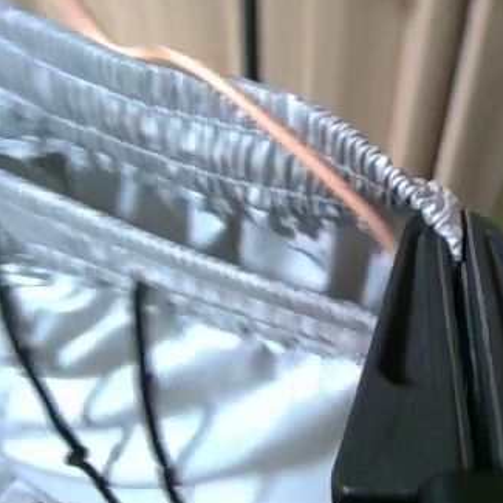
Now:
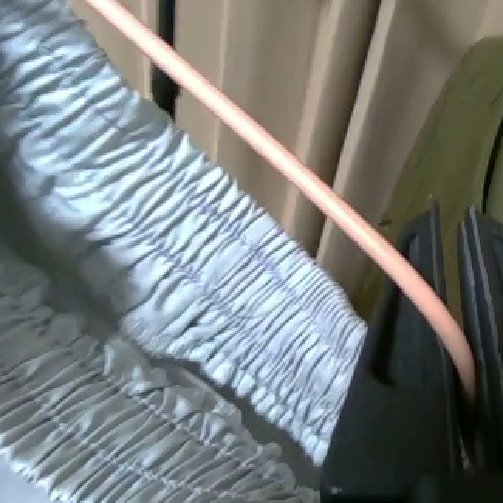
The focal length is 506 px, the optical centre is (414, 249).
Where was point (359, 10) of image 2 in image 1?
[448, 12]
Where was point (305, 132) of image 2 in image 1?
[396, 150]
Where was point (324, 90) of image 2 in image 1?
[414, 104]
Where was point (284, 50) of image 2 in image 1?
[369, 66]
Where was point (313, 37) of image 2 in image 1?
[399, 48]
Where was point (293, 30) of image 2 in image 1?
[378, 43]
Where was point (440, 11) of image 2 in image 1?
out of view
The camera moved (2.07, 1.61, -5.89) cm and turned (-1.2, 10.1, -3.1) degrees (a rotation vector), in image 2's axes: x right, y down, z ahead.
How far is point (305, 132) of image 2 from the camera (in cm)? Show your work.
Same point in image 1: (396, 150)
Lens distortion: small
Corrected for the turn = (396, 150) rotated by (1.2, -10.1, 3.1) degrees = (311, 133)
Parallax in x = 311 - 305 = 6 px, too small to triangulate
Depth by eye ~ 71.5 cm
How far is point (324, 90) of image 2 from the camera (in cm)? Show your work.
Same point in image 1: (414, 104)
Lens distortion: small
Corrected for the turn = (414, 104) rotated by (1.2, -10.1, 3.1) degrees = (332, 88)
Parallax in x = 332 - 324 = 8 px, too small to triangulate
Depth by eye ~ 66.8 cm
